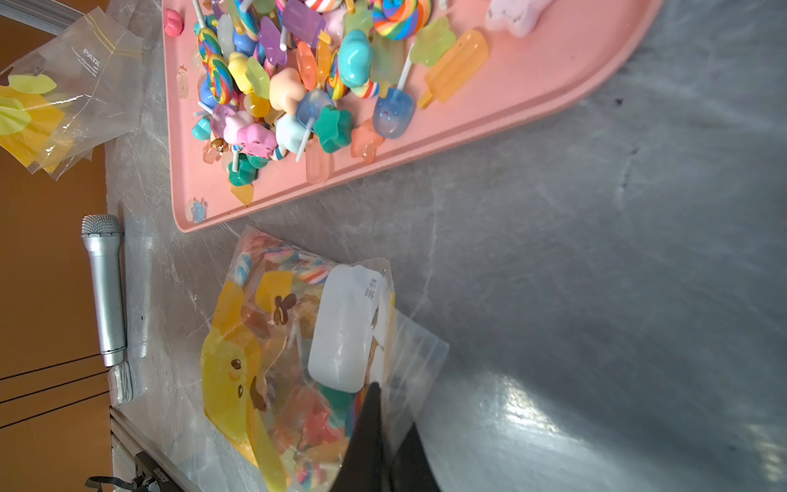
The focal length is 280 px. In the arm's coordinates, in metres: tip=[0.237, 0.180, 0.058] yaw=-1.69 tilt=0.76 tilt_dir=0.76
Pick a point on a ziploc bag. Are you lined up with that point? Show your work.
Ziploc bag: pixel (272, 340)
Going straight down, the gripper lands at: (445, 352)
Offset right in the picture ≈ -0.087 m
Offset up in the picture ≈ -0.003 m
Picture right, in the arm's axes = (cos(yaw), sin(yaw)) = (cos(-1.69), sin(-1.69)) = (-0.119, -0.993)
Picture up, in the arm's axes = (-sin(yaw), cos(yaw)) = (0.993, -0.119)
Move = offset right × picture right + offset up × picture up = -0.087 × (-0.119, -0.993) + (-0.003) × (0.993, -0.119) = (0.007, 0.087) m
Target = tip + move = (0.237, 0.180) + (0.007, 0.087) = (0.244, 0.267) m
Length of the move = √(0.007² + 0.087²) = 0.087 m
Lined up (within 0.02 m)? 0.087 ≥ 0.02, so no
